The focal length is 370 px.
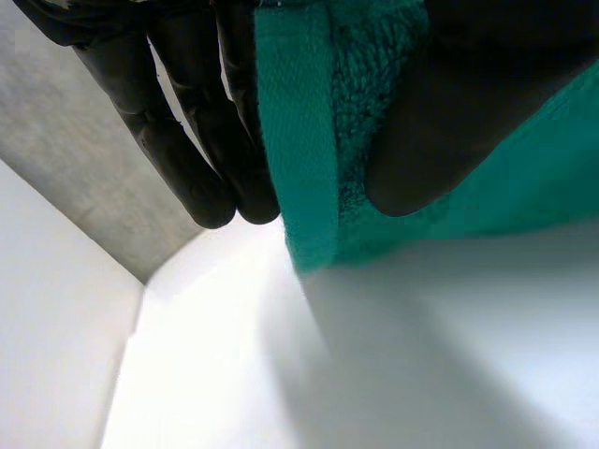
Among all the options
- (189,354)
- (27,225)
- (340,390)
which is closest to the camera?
(340,390)

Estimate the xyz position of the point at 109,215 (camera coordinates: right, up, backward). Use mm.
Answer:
(-295, 19, -566)

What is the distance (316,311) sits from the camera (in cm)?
27.5

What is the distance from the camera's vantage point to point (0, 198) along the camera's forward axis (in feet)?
1.53

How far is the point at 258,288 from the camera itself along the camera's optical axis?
0.36 m

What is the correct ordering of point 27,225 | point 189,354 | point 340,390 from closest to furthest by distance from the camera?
point 340,390 → point 189,354 → point 27,225

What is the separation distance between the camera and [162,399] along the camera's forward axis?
12.31 inches

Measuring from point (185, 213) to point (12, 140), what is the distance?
9.84 inches

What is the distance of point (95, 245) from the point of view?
0.57 metres

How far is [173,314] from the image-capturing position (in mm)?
437

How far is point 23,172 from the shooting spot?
0.52 meters

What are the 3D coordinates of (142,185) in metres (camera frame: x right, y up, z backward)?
(-0.242, 0.065, -0.562)

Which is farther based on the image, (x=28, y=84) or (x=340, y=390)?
(x=28, y=84)

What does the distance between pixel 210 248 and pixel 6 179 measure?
0.952 ft

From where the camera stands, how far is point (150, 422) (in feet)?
0.99

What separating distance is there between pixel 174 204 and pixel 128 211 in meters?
0.07

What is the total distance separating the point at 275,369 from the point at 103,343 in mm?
295

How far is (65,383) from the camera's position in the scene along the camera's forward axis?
36.9cm

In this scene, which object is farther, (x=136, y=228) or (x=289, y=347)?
(x=136, y=228)

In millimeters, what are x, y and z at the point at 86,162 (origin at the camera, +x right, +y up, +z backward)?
(-313, 96, -534)

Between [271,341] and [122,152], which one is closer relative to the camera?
[271,341]

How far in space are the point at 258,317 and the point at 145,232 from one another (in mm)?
349

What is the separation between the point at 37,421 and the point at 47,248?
23.5cm
